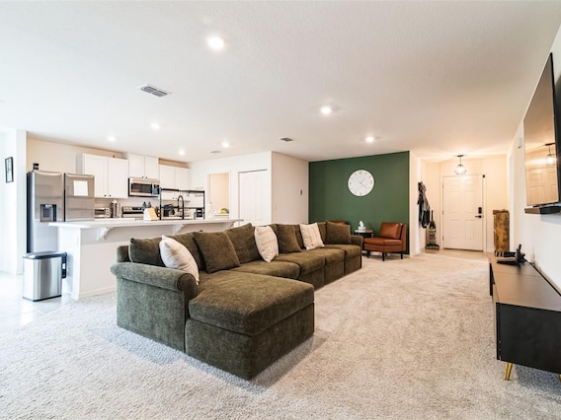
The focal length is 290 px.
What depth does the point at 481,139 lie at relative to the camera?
17.9 feet

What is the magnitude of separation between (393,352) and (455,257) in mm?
5367

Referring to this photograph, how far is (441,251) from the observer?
7.72 meters

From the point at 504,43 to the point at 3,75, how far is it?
4628mm

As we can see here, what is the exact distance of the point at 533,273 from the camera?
2.69 metres

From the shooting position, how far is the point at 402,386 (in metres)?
1.85

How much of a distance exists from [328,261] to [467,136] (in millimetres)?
3557

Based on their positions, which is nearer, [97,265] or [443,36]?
[443,36]

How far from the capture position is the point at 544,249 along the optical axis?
268cm

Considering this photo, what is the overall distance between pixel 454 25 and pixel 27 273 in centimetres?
520

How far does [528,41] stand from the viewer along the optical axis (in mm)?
2308

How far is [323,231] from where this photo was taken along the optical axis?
17.9 ft

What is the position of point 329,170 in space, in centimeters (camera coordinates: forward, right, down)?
(806, 136, -111)

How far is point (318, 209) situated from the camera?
8.27m

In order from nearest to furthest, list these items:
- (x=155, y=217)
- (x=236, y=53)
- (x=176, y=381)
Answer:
1. (x=176, y=381)
2. (x=236, y=53)
3. (x=155, y=217)

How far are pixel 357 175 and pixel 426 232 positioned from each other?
2755 millimetres

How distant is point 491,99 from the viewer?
3.50m

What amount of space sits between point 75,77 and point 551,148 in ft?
14.0

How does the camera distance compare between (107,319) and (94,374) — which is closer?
(94,374)

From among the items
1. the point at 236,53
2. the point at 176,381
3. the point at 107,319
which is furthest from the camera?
the point at 107,319

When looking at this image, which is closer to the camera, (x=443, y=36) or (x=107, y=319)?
(x=443, y=36)

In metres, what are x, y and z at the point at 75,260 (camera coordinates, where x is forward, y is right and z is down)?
(3.74, -2.61, 0.65)

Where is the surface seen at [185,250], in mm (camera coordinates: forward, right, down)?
(2644, -862, 372)
